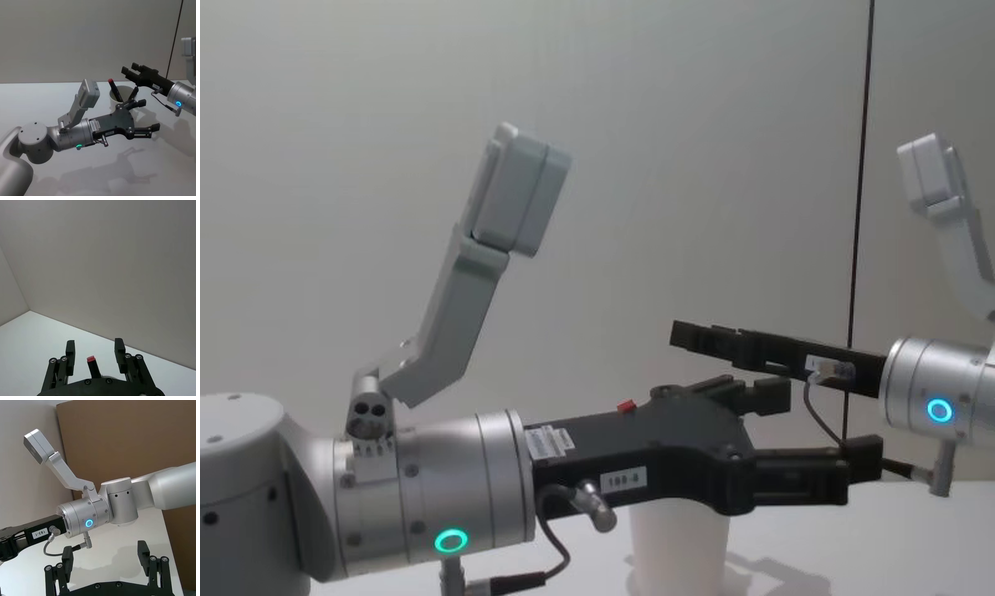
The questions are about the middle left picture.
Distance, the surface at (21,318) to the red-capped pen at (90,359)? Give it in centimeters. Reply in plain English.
Somewhere around 66.5 centimeters.

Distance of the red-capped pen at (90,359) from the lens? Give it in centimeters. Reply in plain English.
That's 24.4 centimeters.

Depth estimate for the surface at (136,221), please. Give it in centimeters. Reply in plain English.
Depth: 29.0 centimeters.

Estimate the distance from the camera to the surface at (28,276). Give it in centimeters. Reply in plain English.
Maybe 69.3 centimeters.

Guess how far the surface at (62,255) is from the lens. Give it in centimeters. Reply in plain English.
47.1 centimeters or so.

